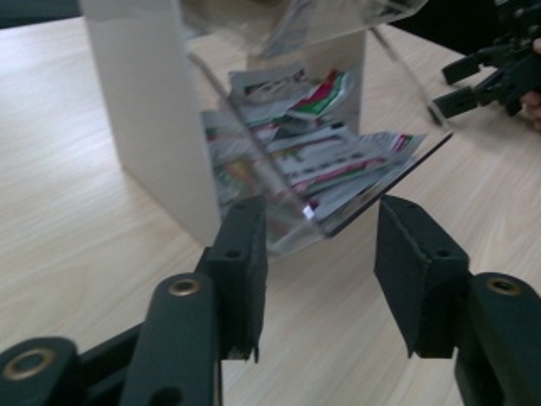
What's the depth of the box at pixel (158,127) in this frame, in meters? Format: JSON

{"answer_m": 0.203}

What's the depth of pixel (384,388) in this frame, in meters? Format: JSON

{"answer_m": 0.185}

What's the depth of pixel (90,156) in this frame, in meters? Format: JSON

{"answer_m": 0.284}

What's the depth of pixel (186,318) in this frame, in meters? Format: JSON

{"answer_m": 0.061}

